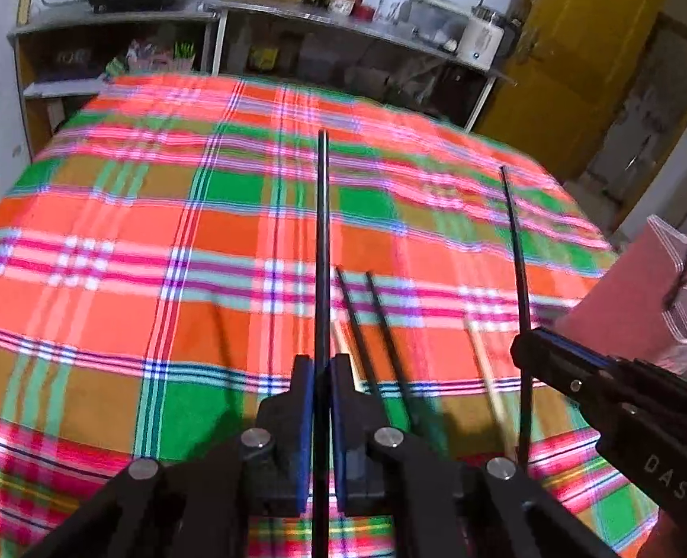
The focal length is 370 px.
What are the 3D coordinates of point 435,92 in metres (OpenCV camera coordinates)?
(0.441, -0.861, 1.506)

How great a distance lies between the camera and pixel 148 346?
0.18m

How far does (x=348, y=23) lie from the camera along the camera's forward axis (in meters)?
0.99

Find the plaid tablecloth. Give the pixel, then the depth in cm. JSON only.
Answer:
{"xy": [106, 242], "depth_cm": 21.0}

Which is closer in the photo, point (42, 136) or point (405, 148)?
point (405, 148)

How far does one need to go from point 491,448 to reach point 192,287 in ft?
0.71

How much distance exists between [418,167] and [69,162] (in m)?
0.35

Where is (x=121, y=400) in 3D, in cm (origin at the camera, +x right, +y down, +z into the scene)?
(-11.4, 6.4, 15.6)

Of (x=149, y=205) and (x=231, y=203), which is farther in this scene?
(x=231, y=203)

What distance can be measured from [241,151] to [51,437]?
0.925ft

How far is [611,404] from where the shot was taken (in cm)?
9.4

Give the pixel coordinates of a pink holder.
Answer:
[639,302]

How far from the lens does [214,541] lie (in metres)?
0.05

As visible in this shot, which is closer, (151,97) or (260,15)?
(151,97)

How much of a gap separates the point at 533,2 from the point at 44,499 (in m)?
1.80

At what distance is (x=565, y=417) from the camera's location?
237 mm

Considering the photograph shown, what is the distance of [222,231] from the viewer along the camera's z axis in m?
0.25

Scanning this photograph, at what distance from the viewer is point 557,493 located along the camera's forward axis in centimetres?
19.1

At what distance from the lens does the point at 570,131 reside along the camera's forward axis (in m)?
1.54
